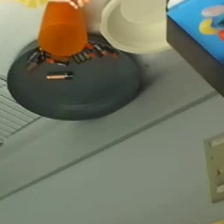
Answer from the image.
What's the depth to pixel (x=18, y=14)? A rough figure will do. Tell me briefly. Answer: Maybe 98 cm.
I want to know how far pixel (x=177, y=20) is from the camera. A rough figure will do. Tell me briefly. Answer: 75 cm from the camera.
how far apart pixel (x=0, y=107) and pixel (x=82, y=130)
A rough figure will do. Tell me briefly. Answer: Around 18 cm.
Can you tell how far pixel (x=11, y=114) is from the camera? A rough figure will do. Tell me briefly. Answer: Approximately 124 cm.
Tell me the distance from the camera to pixel (x=0, y=107). A rough figure will do. Answer in a sentence. Answer: It's 121 cm away.
